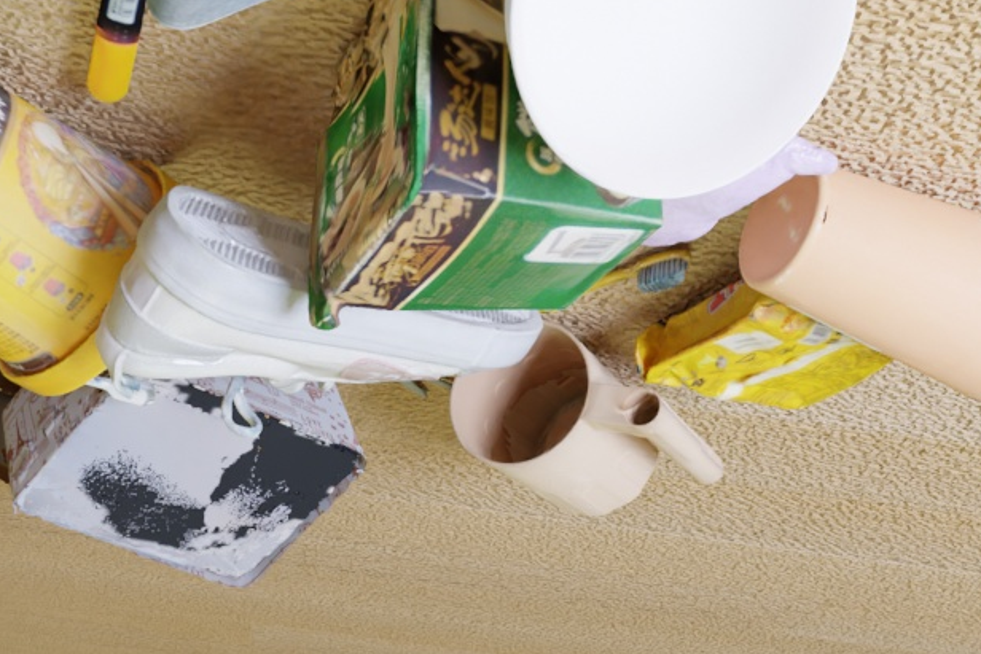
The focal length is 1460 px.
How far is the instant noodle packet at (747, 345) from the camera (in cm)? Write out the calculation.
Edges: (651, 325), (867, 378)
Real span across the view ≈ 10.9 cm
Span in the image = √((867 − 651)² + (378 − 325)²) = 222 px
Distance from the camera = focal length × real span / span in the image = 1460 × 10.9 / 222 = 71.7 cm
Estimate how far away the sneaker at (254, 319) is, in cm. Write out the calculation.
Edges: (141, 226), (524, 359)
Real span across the view ≈ 18.1 cm
Span in the image = √((524 − 141)² + (359 − 226)²) = 405 px
Distance from the camera = focal length × real span / span in the image = 1460 × 18.1 / 405 = 65.2 cm
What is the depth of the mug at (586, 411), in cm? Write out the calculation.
Edges: (454, 380), (721, 475)
Real span across the view ≈ 15.6 cm
Span in the image = √((721 − 454)² + (475 − 380)²) = 283 px
Distance from the camera = focal length × real span / span in the image = 1460 × 15.6 / 283 = 80.5 cm
